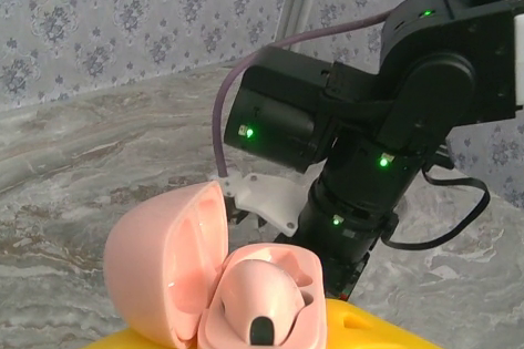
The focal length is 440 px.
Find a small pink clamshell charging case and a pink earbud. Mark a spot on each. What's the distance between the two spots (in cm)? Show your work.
Small pink clamshell charging case: pixel (187, 298), depth: about 7.2 cm
Pink earbud: pixel (262, 298), depth: about 6.5 cm
Offset in the image plane: about 1.2 cm
Depth offset = 7.2 - 6.5 = 0.7 cm
Total distance = sqrt(offset in the image plane^2 + depth offset^2) = sqrt(1.2^2 + 0.7^2) = 1.4 cm
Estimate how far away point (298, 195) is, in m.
0.353
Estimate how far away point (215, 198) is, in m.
0.097
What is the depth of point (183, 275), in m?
0.073
